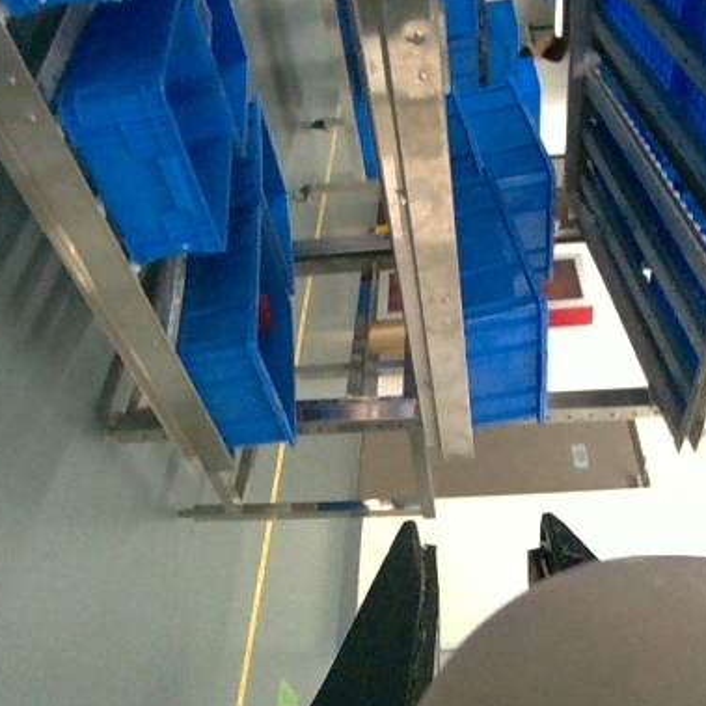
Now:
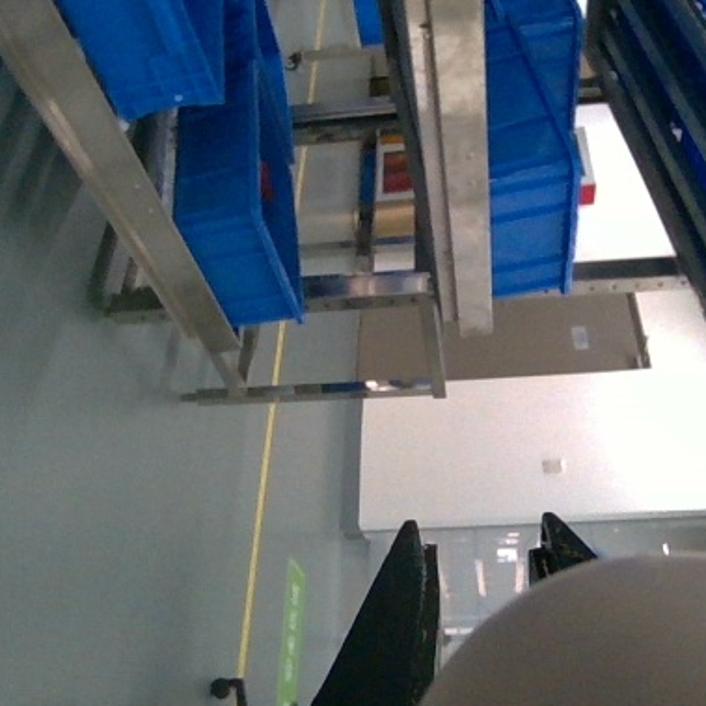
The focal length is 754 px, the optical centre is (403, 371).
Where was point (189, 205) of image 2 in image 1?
[191, 338]
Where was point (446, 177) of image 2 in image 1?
[423, 317]
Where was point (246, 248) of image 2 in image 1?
[242, 376]
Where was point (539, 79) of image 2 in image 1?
[512, 228]
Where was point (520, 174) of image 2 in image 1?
[494, 315]
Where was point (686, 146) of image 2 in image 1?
[654, 285]
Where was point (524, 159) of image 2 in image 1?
[498, 302]
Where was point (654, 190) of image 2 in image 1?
[628, 325]
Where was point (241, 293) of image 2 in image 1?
[237, 417]
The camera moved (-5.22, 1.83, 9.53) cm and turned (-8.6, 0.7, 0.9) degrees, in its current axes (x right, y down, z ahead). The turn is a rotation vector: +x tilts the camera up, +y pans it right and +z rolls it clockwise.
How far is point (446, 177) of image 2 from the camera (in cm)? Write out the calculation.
Same point in image 1: (423, 317)
Lens distortion: small
Corrected for the turn = (423, 317) rotated by (8.6, -0.7, -0.9) degrees = (412, 201)
Parallax in x = 412 - 446 = -34 px
Pixels from centre = 412 - 403 = 9 px
Depth = (focal length * move right - pixels from centre * move ahead) / parallax = (754 * (-5.22) - 9 * 9.53) / (-34) = (-3935.88 - 85.77) / (-34) = -4021.65 / (-34) = 118.3 cm
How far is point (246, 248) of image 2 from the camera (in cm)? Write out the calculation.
Same point in image 1: (242, 376)
Lens distortion: small
Corrected for the turn = (242, 376) rotated by (8.6, -0.7, -0.9) degrees = (230, 265)
Parallax in y = 265 - 248 = 17 px
Pixels from centre = 265 - 371 = -106 px
Depth = (focal length * move down - pixels from centre * move ahead) / parallax = (754 * 1.83 - (-106) * 9.53) / 17 = (1379.82 - (-1010.18)) / 17 = 2390 / 17 = 140.6 cm
